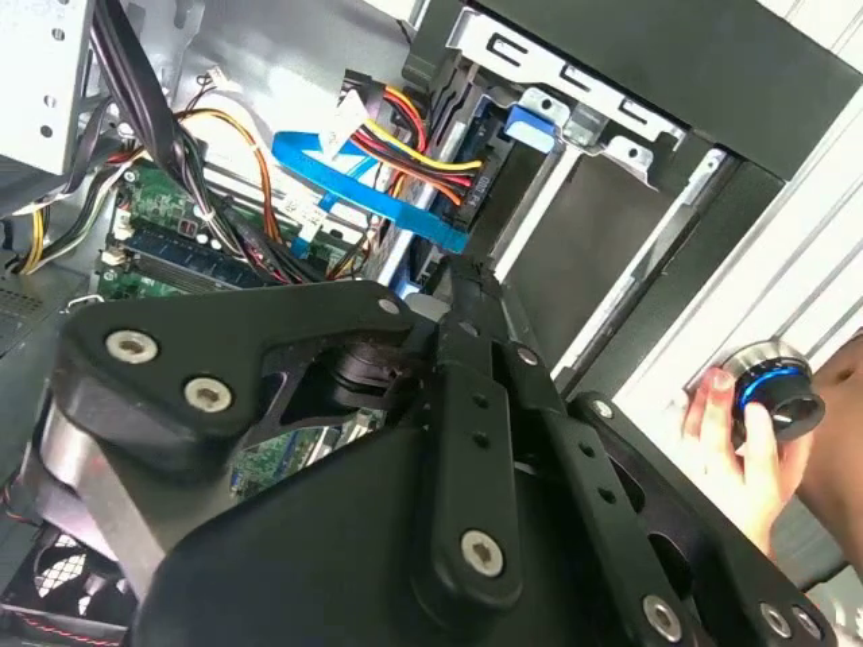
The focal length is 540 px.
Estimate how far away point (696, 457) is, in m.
0.432
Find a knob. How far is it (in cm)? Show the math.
Pixel: (771, 374)
Opposite edges: (767, 341), (782, 441)
Span in pixels = √((782 - 767)² + (441 - 341)²) = 101 px
True span ≈ 7.8 cm
Distance = focal length × true span / span in pixels = 540 × 7.8 / 101 = 41.7 cm
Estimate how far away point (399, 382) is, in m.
0.114
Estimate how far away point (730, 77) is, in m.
0.159
